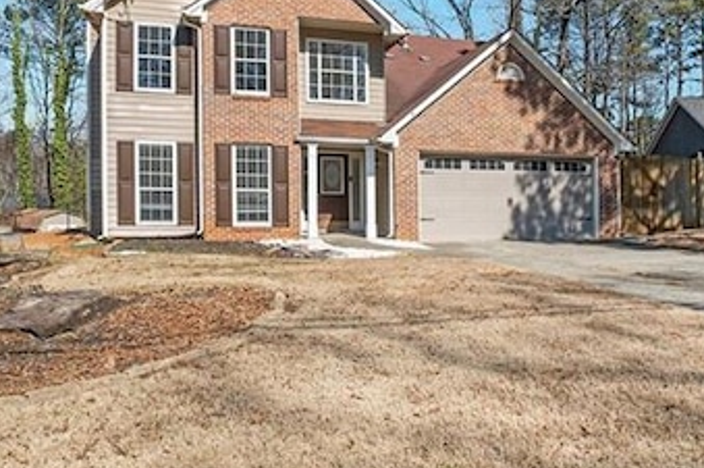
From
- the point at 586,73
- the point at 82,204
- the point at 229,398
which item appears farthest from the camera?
the point at 82,204

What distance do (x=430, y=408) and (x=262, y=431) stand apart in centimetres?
108

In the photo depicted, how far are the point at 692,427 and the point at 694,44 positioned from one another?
116 ft

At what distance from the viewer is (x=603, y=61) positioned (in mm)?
29129

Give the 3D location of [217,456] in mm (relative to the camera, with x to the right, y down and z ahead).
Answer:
(-730, 1212, 4066)

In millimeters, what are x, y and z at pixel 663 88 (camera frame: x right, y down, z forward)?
(17048, -7936, 35922)

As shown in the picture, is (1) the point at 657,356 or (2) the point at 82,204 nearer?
(1) the point at 657,356

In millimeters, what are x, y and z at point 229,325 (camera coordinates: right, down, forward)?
(-1163, 859, 6969)

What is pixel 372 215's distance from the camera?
1637cm

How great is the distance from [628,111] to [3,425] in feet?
120

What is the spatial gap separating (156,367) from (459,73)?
12.4 m

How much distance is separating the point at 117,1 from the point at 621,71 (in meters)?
21.5

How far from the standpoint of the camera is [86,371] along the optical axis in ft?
18.8

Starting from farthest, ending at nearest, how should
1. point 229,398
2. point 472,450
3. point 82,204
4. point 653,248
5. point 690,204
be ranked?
point 82,204
point 690,204
point 653,248
point 229,398
point 472,450

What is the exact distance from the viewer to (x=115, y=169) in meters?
15.7

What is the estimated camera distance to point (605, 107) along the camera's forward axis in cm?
3250

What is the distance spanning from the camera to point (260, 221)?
16.1 m

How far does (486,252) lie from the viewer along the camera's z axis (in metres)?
13.9

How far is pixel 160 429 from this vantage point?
14.7ft

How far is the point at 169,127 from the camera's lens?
1584 cm

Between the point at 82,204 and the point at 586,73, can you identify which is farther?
the point at 82,204

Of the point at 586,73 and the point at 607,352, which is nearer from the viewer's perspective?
the point at 607,352

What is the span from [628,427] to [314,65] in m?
14.0
